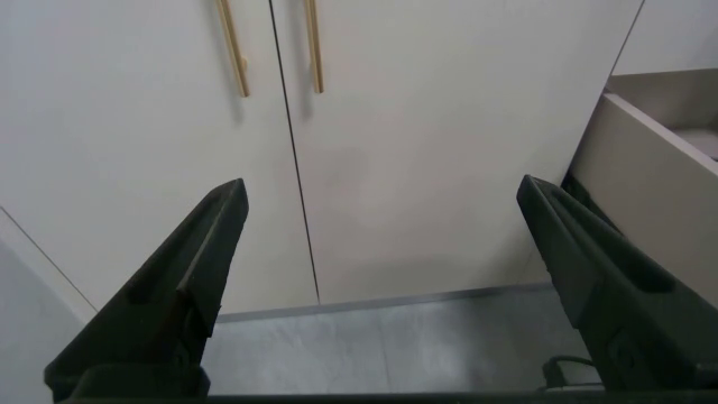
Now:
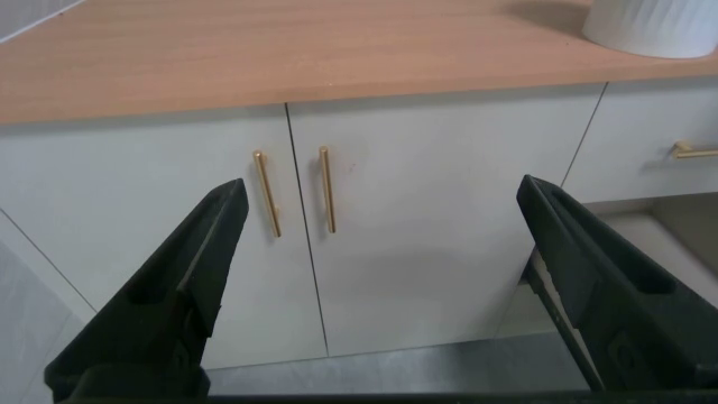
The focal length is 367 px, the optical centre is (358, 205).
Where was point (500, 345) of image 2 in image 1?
[522, 299]
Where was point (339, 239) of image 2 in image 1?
[329, 114]
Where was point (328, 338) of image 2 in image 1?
[318, 277]
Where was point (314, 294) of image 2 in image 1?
[299, 206]
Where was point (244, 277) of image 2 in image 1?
[206, 171]
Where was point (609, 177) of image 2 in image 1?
[685, 32]
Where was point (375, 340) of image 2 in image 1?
[376, 282]
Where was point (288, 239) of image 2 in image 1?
[261, 109]
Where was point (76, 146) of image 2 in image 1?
out of view
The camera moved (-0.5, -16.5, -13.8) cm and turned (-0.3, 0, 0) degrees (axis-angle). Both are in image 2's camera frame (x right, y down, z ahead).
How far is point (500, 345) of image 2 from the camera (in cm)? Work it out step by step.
In image 1: (522, 299)
Lens distortion: small
Without the rotation = (522, 299) rotated by (0.3, 0, 0) degrees = (522, 297)
Parallax in y = 297 − 345 = -48 px
Pixels from centre = 297 − 205 = 92 px
Depth = (focal length × move down − pixels from centre × move ahead) / parallax = (367 × (-16.5) − 92 × (-13.8)) / (-48) = (-6055.5 − (-1269.6)) / (-48) = -4785.9 / (-48) = 99.7 cm
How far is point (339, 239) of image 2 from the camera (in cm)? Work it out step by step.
In image 1: (329, 114)
Lens distortion: small
Without the rotation = (329, 114) rotated by (0.3, 0, 0) degrees = (329, 112)
Parallax in y = 112 − 239 = -127 px
Pixels from centre = 112 − 205 = -93 px
Depth = (focal length × move down − pixels from centre × move ahead) / parallax = (367 × (-16.5) − (-93) × (-13.8)) / (-127) = (-6055.5 − 1283.4) / (-127) = -7338.9 / (-127) = 57.8 cm
